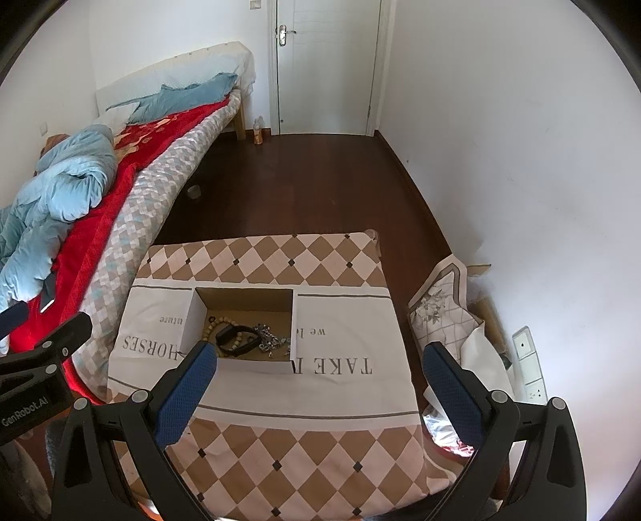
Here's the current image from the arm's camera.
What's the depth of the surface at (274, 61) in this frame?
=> 1409 mm
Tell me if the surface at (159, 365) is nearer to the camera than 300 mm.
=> no
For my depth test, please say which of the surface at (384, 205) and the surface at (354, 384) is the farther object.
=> the surface at (384, 205)
